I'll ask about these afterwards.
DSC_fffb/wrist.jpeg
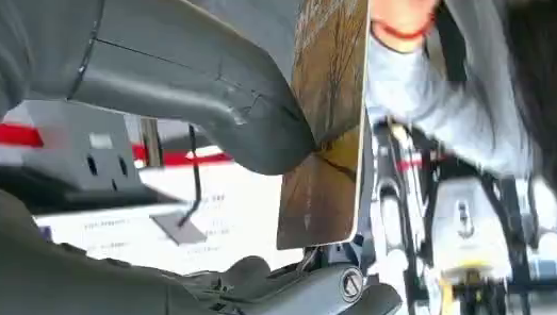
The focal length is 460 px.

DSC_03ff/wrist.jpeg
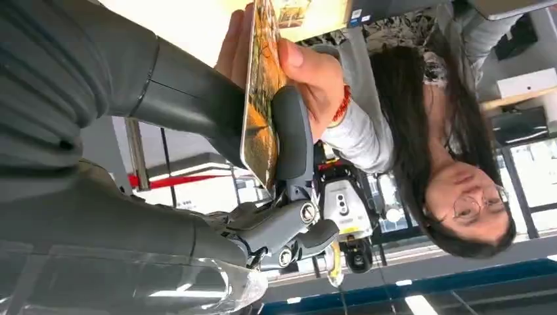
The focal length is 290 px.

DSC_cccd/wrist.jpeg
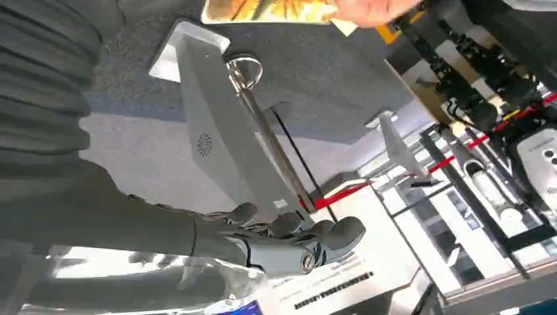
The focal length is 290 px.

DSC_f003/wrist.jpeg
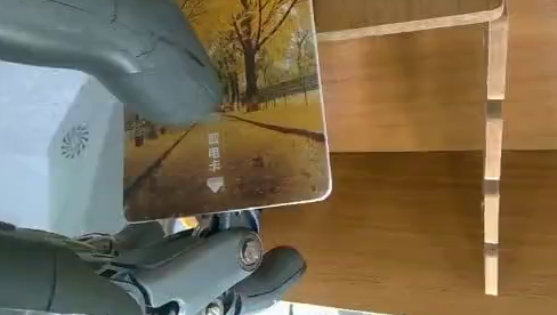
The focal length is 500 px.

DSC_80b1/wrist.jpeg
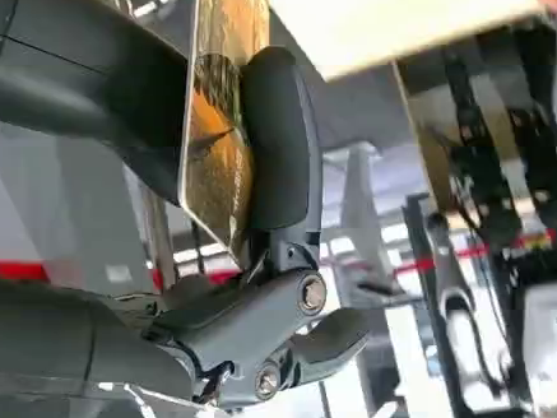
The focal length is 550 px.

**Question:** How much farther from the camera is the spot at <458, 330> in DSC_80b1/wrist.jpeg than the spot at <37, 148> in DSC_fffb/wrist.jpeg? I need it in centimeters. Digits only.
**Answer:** 70

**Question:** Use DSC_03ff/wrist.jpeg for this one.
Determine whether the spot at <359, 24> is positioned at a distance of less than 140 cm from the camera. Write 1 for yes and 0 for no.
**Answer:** 1

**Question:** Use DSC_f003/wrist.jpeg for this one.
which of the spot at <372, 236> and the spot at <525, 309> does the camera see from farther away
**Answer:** spot at <372, 236>

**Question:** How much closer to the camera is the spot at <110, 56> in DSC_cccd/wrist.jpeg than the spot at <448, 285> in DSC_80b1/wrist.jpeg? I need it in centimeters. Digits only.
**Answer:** 68

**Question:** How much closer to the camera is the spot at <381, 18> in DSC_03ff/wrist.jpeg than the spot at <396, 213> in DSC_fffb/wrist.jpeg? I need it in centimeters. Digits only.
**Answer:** 132

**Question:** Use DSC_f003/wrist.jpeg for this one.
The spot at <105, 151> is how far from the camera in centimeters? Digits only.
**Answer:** 114

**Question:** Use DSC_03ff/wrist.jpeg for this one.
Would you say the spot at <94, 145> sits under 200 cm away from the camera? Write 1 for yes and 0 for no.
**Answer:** 1

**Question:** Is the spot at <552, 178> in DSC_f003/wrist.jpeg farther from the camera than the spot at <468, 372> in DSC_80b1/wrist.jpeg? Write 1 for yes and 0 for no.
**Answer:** 0

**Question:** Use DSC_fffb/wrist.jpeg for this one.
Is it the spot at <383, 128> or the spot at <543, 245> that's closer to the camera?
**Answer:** spot at <543, 245>

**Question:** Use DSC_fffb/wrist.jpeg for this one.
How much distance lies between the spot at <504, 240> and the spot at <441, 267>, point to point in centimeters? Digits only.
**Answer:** 26

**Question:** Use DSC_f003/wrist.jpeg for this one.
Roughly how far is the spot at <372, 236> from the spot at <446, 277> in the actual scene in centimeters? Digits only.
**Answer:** 3

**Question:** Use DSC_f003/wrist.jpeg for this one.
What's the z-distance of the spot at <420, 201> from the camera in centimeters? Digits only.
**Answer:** 20

